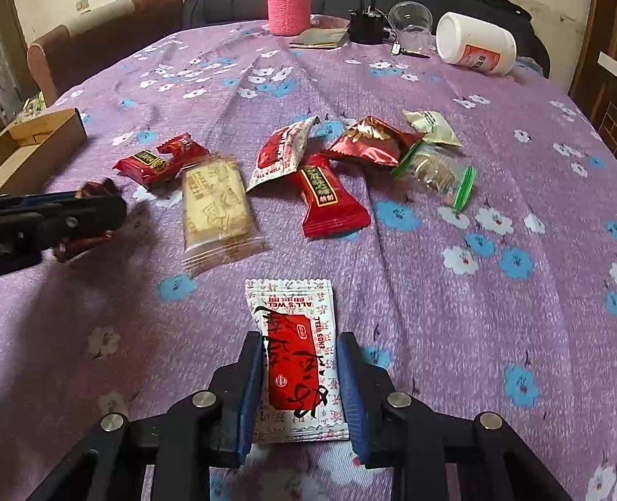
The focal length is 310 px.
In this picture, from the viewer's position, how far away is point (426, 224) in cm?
16.7

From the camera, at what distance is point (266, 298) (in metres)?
0.130

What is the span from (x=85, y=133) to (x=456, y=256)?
1.178ft

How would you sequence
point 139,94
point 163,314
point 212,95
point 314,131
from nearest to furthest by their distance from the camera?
1. point 163,314
2. point 314,131
3. point 212,95
4. point 139,94

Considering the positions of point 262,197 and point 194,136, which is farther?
point 194,136

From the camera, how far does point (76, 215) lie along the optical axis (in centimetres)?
11.0

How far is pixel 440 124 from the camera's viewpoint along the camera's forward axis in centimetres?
20.8

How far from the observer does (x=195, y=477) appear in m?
0.047

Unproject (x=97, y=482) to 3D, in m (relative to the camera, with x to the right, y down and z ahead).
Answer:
(-0.043, 0.048, 0.039)

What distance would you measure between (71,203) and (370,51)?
429 millimetres

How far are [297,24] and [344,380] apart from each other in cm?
55.7

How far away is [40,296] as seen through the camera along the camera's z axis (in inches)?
5.45

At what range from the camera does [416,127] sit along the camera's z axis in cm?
22.7

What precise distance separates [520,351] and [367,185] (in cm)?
13.1

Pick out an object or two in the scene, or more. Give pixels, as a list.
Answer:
- clear cup (410, 19)
- foil packet (96, 190)

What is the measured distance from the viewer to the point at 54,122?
24.4 centimetres

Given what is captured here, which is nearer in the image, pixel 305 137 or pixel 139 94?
pixel 305 137

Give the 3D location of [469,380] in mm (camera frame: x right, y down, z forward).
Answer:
(70, 55, 112)
